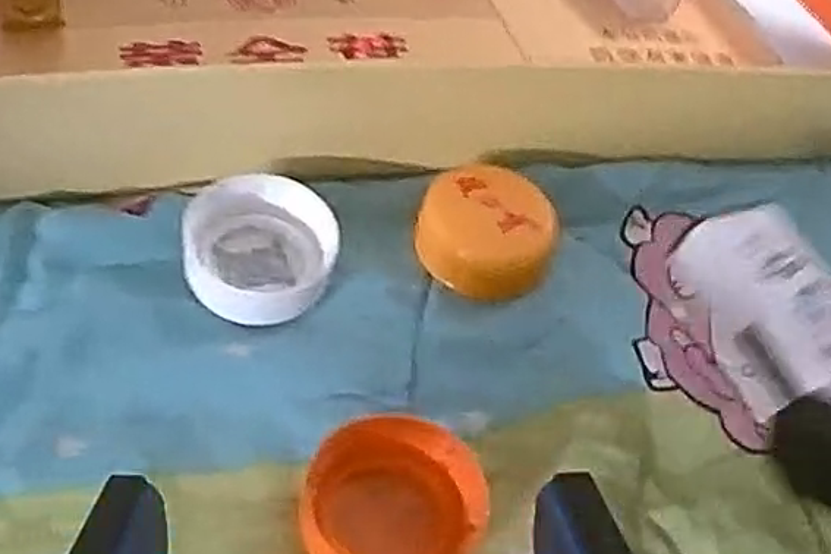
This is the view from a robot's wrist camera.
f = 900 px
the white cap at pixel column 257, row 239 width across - 30 mm.
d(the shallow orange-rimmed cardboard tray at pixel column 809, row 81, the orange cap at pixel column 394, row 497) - 159 mm.
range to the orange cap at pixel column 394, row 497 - 148 mm.
